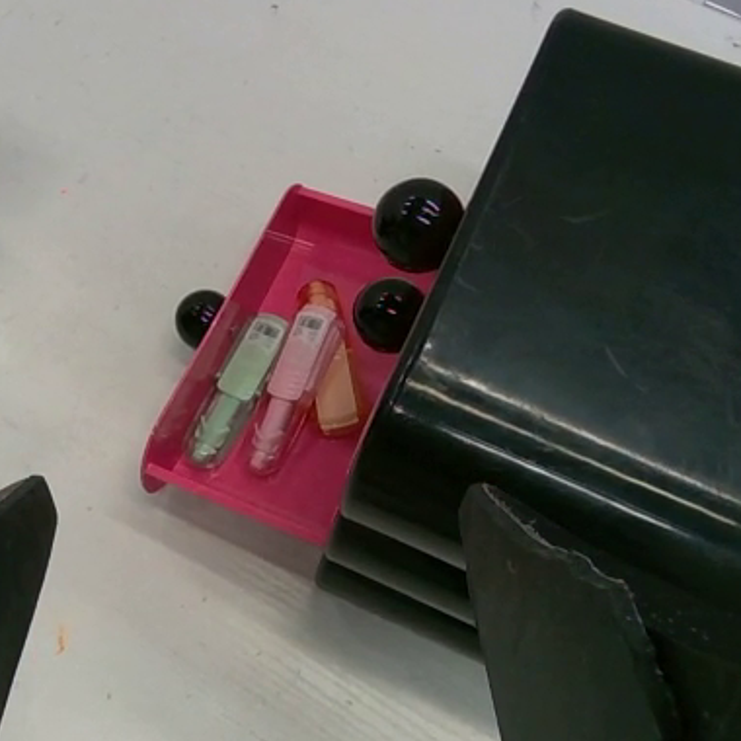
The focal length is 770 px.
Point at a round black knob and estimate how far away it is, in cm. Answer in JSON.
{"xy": [418, 215], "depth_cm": 23.9}
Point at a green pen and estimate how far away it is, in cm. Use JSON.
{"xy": [240, 381], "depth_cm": 36.4}
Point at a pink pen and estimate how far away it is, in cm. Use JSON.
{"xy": [314, 336], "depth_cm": 35.9}
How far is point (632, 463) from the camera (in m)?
0.18
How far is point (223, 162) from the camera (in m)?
0.45
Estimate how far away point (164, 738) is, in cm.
32.5
